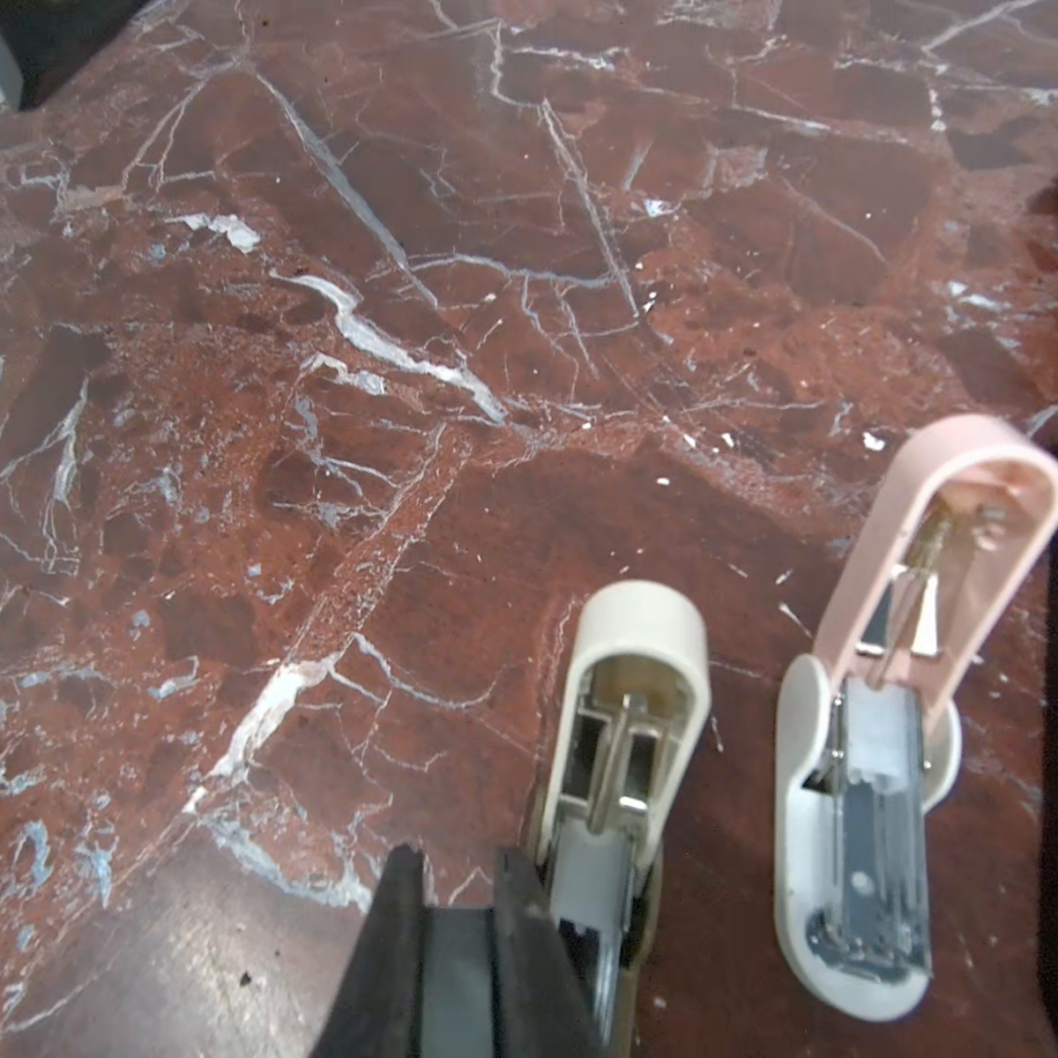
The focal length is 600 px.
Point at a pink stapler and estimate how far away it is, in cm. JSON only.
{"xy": [974, 497], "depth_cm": 10.7}
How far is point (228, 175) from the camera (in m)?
0.292
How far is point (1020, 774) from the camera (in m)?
0.140
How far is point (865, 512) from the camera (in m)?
0.174
